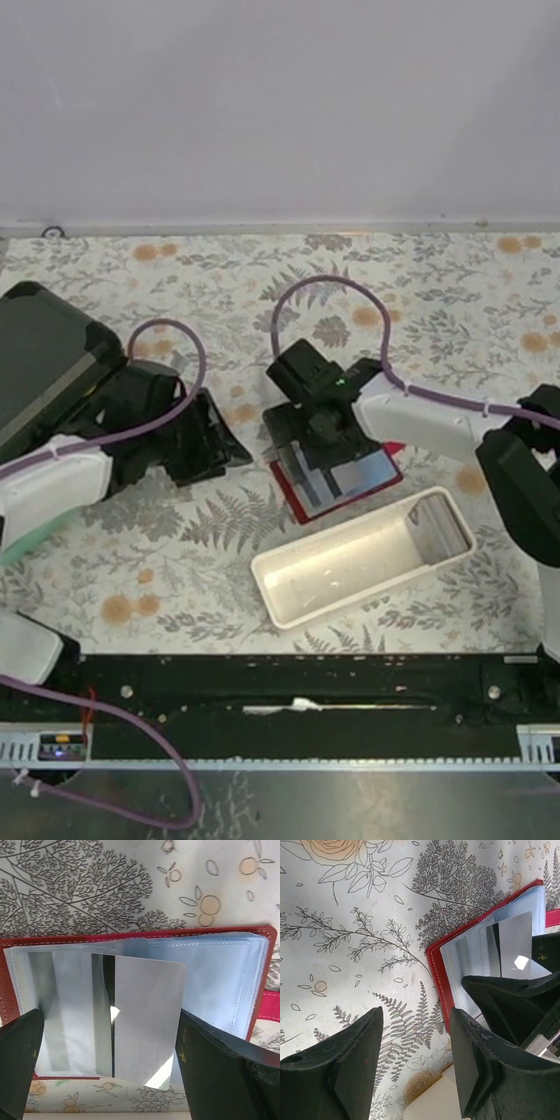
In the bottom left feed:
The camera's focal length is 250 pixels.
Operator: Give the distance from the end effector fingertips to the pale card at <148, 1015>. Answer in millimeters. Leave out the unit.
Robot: 26
